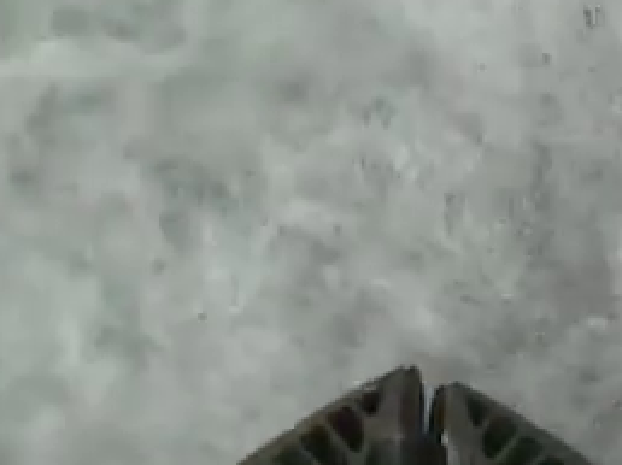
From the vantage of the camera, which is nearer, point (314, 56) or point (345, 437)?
point (345, 437)

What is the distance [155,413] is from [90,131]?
0.126 feet

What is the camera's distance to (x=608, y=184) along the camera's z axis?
160mm

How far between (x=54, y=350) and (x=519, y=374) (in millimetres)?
62

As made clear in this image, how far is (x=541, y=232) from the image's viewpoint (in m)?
0.157

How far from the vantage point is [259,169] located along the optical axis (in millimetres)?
154

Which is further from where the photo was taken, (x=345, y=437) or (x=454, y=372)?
(x=454, y=372)

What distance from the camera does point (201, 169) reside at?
0.501ft

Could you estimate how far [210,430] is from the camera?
147mm

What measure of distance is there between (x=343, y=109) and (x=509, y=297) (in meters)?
0.036

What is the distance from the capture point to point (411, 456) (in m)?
0.119

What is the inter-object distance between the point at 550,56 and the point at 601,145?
0.016m

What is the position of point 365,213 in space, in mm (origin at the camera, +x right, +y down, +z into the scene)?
(8, -3, 155)

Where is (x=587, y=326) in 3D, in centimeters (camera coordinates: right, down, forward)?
(4.0, 1.4, 15.6)

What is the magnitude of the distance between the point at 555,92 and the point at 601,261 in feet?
0.087

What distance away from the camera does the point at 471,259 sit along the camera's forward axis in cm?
15.5

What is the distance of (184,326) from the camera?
149mm

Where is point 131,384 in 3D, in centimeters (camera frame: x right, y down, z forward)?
(-2.3, 2.0, 14.6)

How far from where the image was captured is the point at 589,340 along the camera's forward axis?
15.5cm
